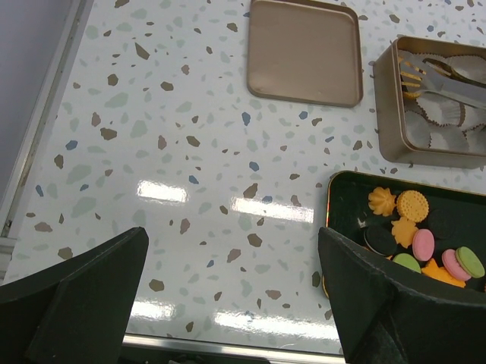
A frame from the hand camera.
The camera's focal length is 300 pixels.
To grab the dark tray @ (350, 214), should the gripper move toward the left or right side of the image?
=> right
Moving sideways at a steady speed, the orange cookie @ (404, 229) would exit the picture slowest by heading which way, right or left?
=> left
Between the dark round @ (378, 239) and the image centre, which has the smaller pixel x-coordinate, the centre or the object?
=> the centre
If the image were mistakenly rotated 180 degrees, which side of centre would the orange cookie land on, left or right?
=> left
